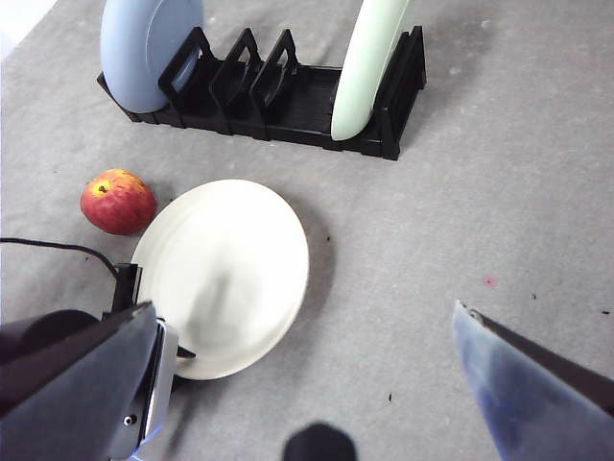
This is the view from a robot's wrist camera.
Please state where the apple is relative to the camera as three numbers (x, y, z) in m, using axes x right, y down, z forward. (-0.215, -0.030, 0.477)
